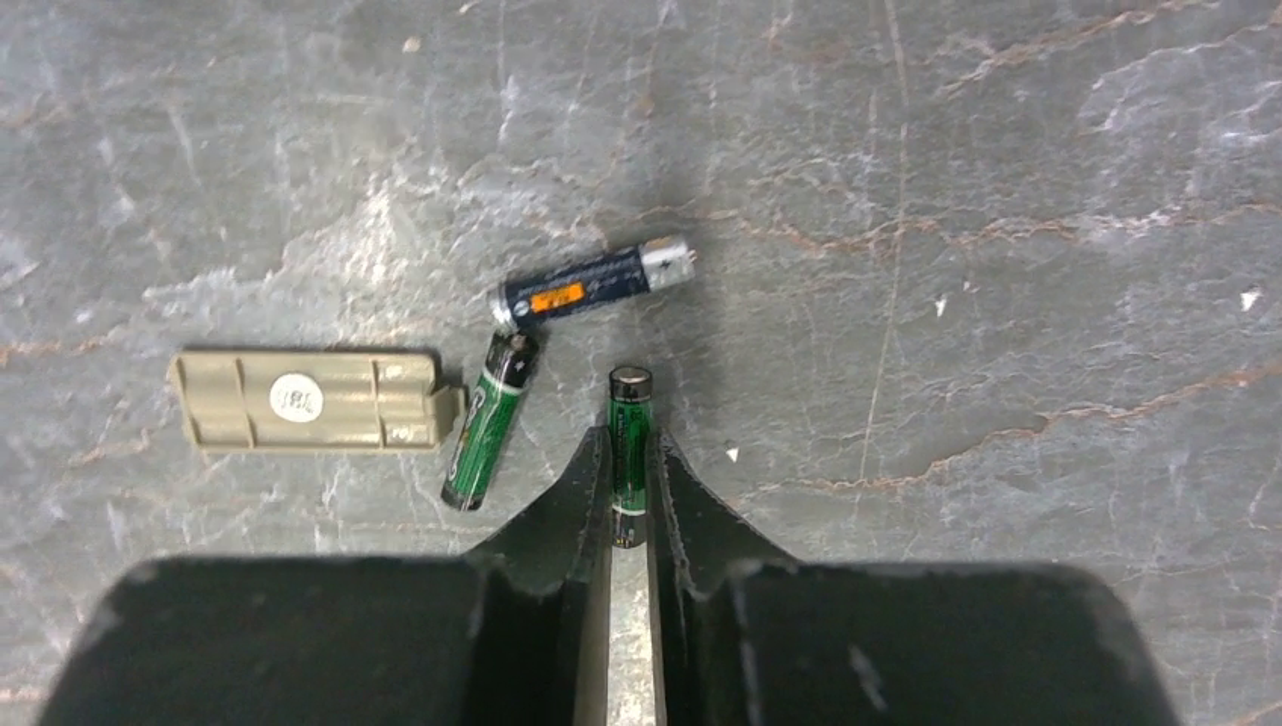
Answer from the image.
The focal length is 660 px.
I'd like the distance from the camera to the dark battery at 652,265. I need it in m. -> 0.13 m
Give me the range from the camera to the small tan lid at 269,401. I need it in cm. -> 14 cm
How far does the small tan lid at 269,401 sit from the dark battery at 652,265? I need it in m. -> 0.09 m
